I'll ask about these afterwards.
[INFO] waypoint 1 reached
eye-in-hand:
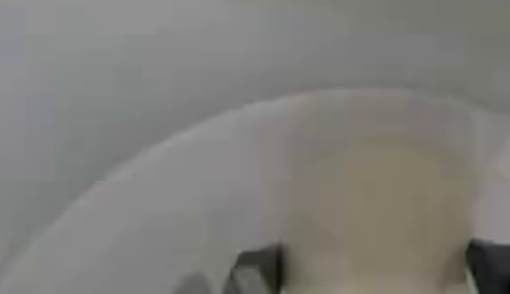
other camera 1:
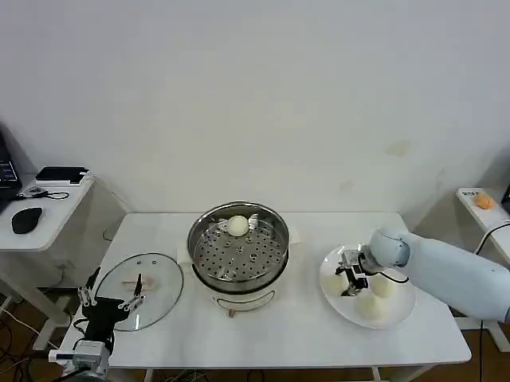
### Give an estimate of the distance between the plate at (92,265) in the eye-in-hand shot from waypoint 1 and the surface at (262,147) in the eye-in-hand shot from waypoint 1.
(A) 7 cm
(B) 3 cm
(A)

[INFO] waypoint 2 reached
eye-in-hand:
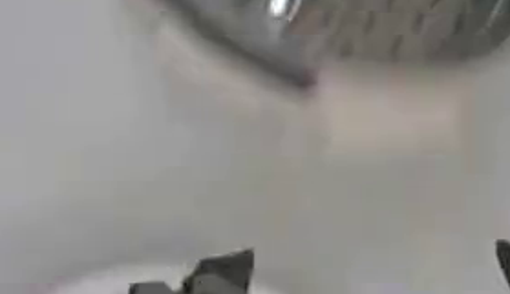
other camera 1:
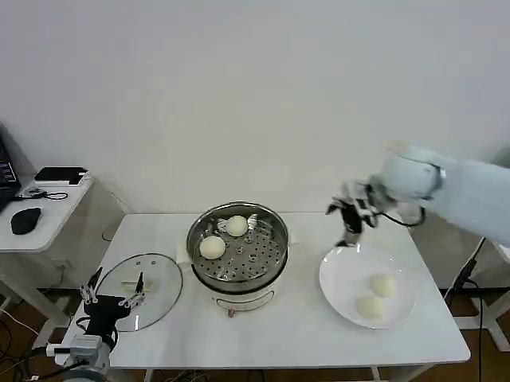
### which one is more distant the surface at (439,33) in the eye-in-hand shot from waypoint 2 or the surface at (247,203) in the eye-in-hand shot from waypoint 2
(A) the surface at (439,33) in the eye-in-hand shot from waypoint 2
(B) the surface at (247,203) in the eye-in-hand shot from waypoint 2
(B)

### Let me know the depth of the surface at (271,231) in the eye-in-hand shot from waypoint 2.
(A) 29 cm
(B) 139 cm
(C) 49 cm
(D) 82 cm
(C)

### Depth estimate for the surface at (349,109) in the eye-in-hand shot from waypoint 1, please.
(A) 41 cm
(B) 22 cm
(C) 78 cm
(B)

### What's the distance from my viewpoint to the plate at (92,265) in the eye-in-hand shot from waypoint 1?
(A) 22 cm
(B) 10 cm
(A)

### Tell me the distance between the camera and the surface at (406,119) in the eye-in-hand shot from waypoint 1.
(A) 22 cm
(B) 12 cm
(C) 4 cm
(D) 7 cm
(A)

